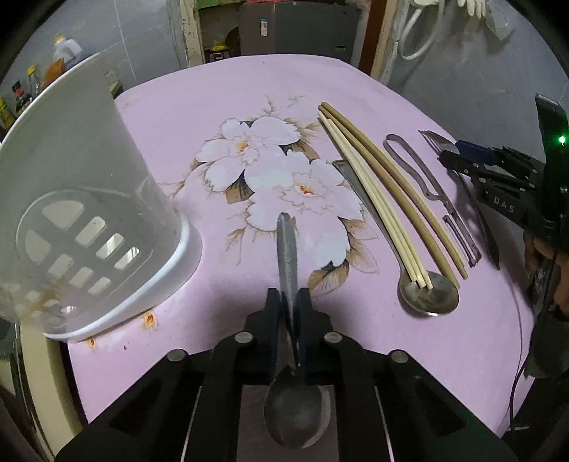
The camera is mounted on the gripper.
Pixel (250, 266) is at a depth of 0.13 m.
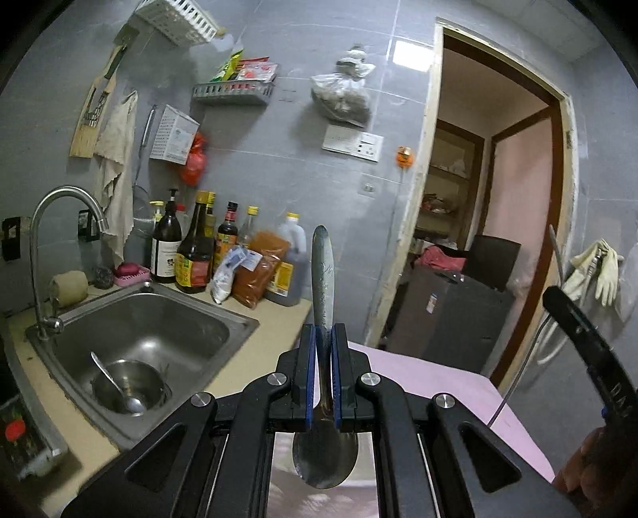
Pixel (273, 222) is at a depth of 0.74 m.
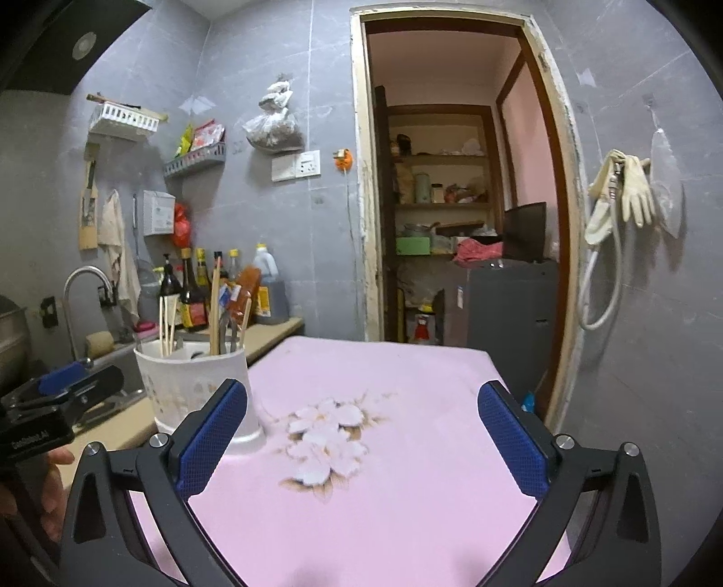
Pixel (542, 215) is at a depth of 1.04 m.
